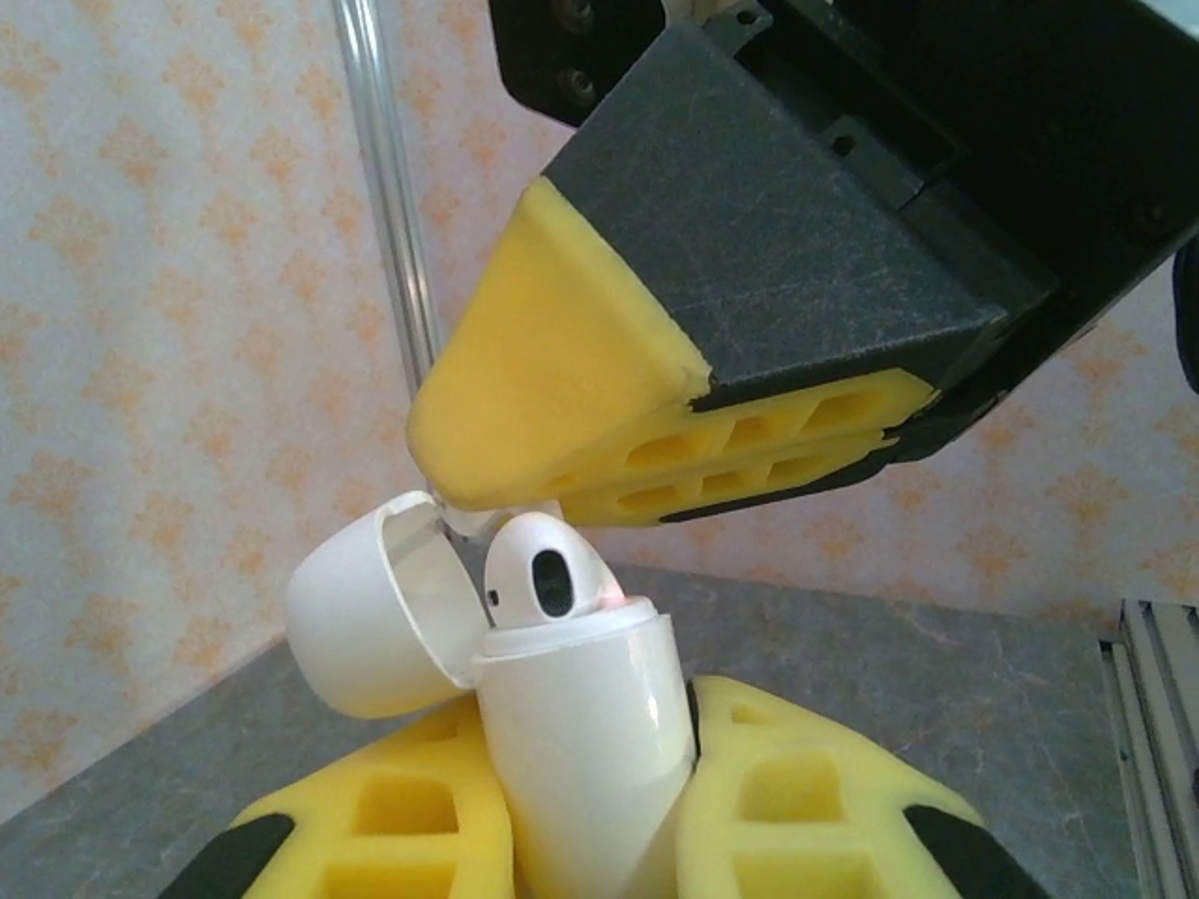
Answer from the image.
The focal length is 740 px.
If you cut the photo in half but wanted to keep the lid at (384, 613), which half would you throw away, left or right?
right
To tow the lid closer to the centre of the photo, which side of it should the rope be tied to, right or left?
right
